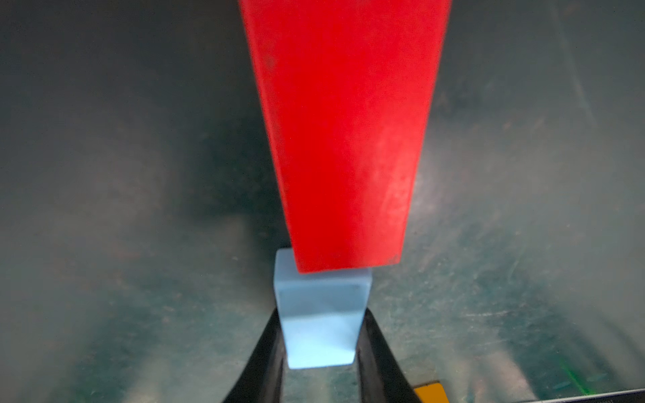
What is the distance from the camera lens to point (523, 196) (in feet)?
0.218

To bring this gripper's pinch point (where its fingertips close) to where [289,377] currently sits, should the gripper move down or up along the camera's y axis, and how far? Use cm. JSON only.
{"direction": "down", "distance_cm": 5.0}

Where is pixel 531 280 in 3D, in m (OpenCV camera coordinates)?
(0.088, 0.032, 0.093)

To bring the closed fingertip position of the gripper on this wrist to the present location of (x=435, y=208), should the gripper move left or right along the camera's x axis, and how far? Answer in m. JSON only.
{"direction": "right", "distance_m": 0.034}

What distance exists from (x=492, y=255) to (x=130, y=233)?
0.117 meters

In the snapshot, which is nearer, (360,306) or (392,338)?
(360,306)

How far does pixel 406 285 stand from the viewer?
88 millimetres

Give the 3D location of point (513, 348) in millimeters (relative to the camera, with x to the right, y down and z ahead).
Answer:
(117, 86, 136)

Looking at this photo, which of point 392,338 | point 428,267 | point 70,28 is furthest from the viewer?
point 392,338

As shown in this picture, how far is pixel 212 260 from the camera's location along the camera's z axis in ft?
0.234

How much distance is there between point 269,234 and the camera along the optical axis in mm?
67

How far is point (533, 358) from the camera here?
0.150 metres

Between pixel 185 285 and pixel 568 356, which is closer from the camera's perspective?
pixel 185 285

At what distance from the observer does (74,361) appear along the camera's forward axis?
102mm

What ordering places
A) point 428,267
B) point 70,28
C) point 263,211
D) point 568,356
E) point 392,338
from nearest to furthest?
1. point 70,28
2. point 263,211
3. point 428,267
4. point 392,338
5. point 568,356

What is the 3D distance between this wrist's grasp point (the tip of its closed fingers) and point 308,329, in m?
0.017

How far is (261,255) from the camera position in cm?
7.2

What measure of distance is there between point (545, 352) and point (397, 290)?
14.0cm

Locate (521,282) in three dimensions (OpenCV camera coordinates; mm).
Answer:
(83, 33, 93)

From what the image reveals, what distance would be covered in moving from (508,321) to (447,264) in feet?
0.226

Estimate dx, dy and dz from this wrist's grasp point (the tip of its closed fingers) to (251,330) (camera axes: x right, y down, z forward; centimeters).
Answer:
(-3.0, 0.4, 0.3)

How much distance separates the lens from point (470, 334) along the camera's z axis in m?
0.119

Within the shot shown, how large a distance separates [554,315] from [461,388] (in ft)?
0.338

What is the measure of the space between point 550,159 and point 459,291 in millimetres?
57

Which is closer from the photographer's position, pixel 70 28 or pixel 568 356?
pixel 70 28

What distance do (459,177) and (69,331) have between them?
0.489ft

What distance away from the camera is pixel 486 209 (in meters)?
0.068
